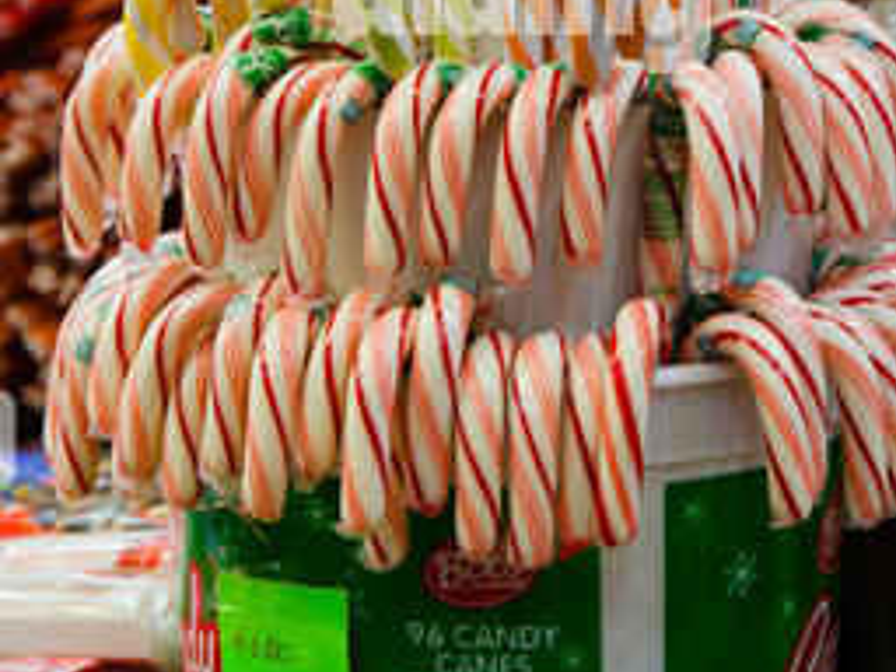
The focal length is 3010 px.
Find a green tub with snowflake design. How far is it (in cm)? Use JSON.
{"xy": [519, 631], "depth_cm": 81.4}
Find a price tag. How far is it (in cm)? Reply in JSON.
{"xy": [285, 663], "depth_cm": 83.5}
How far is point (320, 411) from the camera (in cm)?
79.5
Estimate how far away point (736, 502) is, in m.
0.825
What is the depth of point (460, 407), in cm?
78.8
